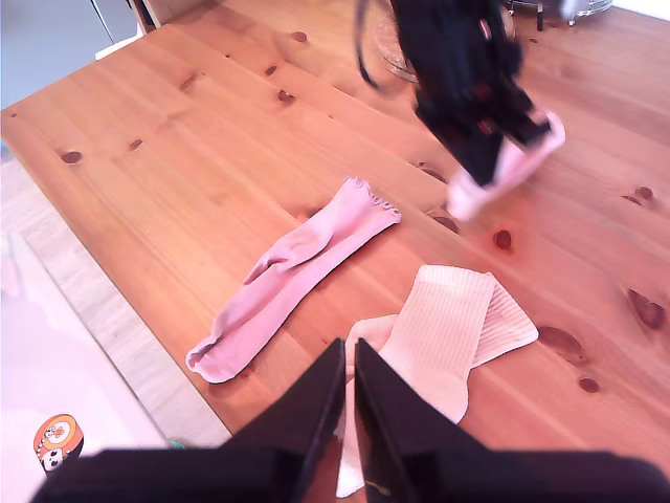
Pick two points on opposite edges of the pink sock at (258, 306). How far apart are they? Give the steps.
Real size ≈ 24.1 cm
Opposite edges: (192, 369), (374, 197)
Size in pixels = √((374 − 192)² + (369 − 197)²) = 250 px
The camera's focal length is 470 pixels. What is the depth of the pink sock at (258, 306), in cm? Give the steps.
Distance from the camera = focal length × real size / size in pixels = 470 × 24.1 / 250 = 45.3 cm
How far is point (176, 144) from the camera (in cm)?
61.0
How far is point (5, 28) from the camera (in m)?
1.057
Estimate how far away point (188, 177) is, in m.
0.567
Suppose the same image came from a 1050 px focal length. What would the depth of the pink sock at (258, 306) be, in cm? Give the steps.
Distance from the camera = focal length × real size / size in pixels = 1050 × 24.1 / 250 = 101.2 cm
